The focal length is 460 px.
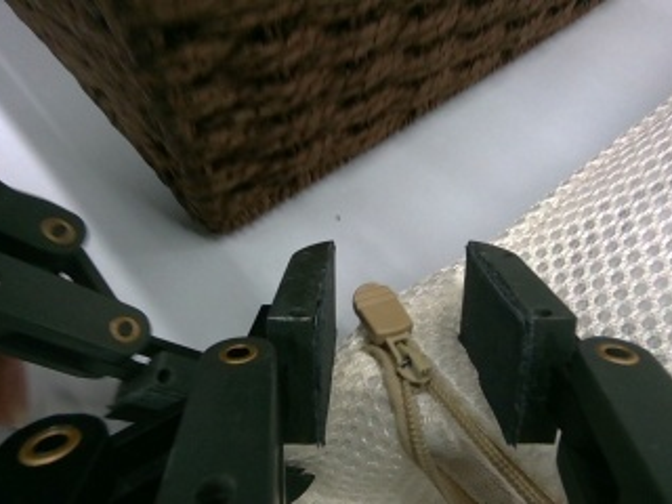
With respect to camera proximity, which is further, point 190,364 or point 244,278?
point 244,278

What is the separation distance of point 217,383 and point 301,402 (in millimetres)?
16

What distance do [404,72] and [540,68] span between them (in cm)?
8.1

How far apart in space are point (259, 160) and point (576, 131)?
12.0 cm

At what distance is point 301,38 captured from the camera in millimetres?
112

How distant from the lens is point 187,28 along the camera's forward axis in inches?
3.74

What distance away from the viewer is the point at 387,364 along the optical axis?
87 mm

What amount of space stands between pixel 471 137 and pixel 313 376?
126 mm

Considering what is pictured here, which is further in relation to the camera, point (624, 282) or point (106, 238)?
point (106, 238)

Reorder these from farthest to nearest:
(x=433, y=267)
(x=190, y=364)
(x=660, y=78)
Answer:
1. (x=660, y=78)
2. (x=433, y=267)
3. (x=190, y=364)

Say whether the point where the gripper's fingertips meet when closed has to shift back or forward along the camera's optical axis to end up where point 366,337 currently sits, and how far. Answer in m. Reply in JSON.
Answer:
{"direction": "back", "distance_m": 0.019}

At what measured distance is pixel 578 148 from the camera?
16.3 centimetres

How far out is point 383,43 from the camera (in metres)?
0.13

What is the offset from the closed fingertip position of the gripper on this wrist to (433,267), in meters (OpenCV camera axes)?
(0.015, -0.004, 0.029)

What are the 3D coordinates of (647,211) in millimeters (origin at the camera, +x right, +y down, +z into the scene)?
(77, -10, 108)

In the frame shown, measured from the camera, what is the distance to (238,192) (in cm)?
13.5

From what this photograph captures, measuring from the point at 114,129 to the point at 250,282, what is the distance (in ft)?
0.28

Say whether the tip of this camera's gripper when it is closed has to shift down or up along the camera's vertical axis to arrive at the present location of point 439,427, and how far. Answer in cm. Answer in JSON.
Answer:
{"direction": "down", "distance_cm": 2.9}

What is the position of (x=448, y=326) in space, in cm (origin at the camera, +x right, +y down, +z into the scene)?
(2.4, 1.6, 9.5)

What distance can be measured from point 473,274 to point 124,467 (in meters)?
0.06

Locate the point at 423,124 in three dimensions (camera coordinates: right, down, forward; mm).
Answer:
(33, -48, 171)

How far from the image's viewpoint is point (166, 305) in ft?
0.45

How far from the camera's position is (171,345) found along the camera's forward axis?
0.08m

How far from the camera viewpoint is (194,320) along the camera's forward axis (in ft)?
0.44

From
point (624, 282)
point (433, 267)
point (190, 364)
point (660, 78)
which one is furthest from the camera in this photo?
point (660, 78)

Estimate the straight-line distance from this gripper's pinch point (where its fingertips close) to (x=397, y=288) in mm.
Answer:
26

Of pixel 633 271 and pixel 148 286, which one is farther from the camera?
pixel 148 286
